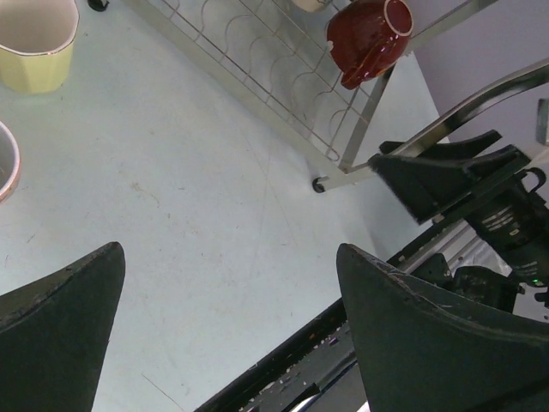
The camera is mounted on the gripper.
The distance from the fingertips to the red mug seen at column 371, row 26 is 44 centimetres.
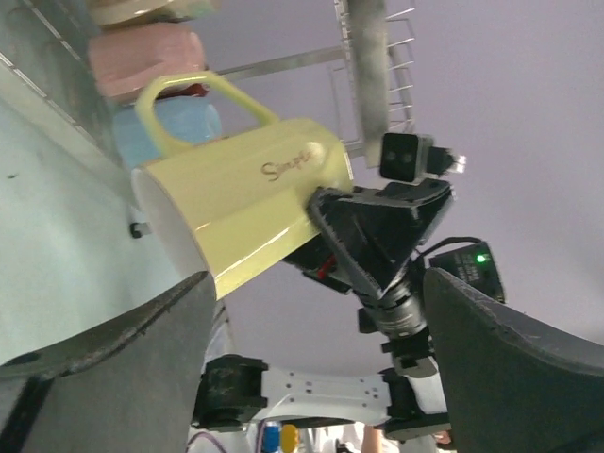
The distance from the fingertips to the mug seen at column 224, row 192 is 7 centimetres.
